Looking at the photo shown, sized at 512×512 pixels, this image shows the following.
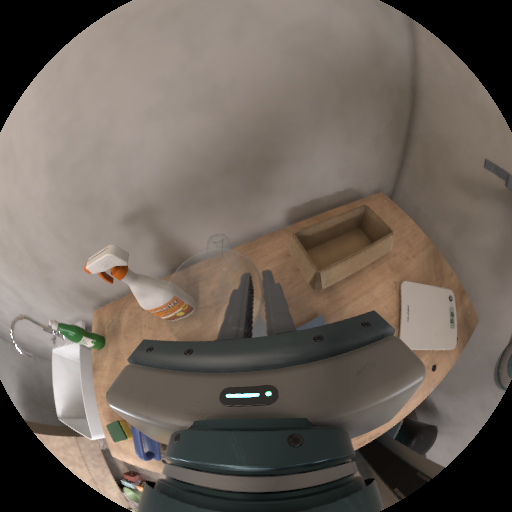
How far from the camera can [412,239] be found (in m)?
0.381

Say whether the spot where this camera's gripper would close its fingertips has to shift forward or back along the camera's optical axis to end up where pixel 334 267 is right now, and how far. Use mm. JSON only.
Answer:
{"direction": "forward", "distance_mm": 99}

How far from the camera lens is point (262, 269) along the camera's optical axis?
437mm

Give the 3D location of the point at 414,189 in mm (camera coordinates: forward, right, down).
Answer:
(423, 613, -257)

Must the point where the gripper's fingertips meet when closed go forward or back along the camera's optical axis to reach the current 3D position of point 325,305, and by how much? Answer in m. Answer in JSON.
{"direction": "forward", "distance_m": 0.146}

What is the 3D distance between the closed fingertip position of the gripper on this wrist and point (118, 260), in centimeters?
22.2

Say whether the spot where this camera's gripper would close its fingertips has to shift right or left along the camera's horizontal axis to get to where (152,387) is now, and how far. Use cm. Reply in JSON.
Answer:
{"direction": "left", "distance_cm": 4.2}

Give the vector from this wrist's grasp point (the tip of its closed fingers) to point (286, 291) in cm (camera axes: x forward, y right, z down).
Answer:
(18.5, 6.9, 5.3)

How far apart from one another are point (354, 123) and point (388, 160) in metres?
0.247

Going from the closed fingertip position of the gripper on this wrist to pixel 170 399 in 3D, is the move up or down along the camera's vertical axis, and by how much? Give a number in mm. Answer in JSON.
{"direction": "down", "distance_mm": 20}

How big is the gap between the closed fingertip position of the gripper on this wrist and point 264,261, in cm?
24.5

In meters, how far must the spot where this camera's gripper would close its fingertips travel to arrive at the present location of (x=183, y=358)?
0.149

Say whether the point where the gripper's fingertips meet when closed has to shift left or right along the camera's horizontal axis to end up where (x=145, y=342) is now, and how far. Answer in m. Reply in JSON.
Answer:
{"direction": "left", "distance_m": 0.064}

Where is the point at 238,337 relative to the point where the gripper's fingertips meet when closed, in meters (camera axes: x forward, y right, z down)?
(-0.116, -0.012, 0.017)

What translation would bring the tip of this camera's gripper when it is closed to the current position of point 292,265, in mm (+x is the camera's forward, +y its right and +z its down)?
(220, 90, -6)

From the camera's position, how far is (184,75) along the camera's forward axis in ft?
0.472

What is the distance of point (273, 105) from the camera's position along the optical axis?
232mm

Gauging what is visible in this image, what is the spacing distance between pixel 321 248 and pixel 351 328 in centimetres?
39.3

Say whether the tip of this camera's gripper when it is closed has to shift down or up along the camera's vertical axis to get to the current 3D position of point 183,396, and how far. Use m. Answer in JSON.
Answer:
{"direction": "down", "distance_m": 0.019}

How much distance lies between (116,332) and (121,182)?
18.94 inches
